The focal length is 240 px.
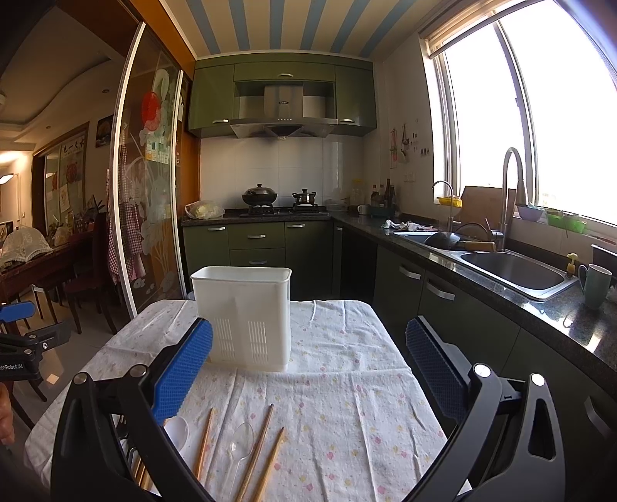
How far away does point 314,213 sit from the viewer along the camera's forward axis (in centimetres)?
199.7

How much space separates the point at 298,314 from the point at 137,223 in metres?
1.209

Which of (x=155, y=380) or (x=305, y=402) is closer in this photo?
(x=155, y=380)

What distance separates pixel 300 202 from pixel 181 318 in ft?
5.855

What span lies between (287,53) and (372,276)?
7.016 ft

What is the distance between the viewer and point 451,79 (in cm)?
111.9

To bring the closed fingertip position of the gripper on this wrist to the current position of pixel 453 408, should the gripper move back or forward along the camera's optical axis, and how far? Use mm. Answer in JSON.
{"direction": "back", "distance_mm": 71}

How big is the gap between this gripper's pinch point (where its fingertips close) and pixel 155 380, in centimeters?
8.6

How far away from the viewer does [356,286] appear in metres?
1.434

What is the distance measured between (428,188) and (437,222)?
10.66 inches

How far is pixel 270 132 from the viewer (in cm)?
202.7

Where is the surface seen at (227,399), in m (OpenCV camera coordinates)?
(-0.113, 0.206, 0.282)

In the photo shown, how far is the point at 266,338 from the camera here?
0.326 meters

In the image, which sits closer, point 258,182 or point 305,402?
point 305,402

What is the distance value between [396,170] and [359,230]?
93.5 cm

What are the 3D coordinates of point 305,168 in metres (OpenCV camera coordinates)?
(-0.009, -0.895, 2.362)

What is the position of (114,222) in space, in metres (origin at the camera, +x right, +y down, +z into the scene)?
(-0.967, -0.164, 0.899)

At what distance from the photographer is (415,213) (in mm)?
1650

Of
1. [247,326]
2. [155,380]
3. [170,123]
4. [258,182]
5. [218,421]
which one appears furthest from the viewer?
[258,182]

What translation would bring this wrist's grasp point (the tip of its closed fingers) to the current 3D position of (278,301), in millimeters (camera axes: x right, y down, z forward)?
(-38, 25, 181)

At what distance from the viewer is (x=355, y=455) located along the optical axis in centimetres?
19.5

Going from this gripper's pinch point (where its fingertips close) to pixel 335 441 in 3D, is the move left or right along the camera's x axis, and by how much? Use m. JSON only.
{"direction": "right", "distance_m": 0.033}

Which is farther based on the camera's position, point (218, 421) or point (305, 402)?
point (305, 402)

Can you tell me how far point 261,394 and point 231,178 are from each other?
232.6 centimetres

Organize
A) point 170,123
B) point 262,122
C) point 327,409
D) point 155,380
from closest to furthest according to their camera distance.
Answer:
point 155,380 < point 327,409 < point 170,123 < point 262,122

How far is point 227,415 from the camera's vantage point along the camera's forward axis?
25.2 cm

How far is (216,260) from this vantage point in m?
1.928
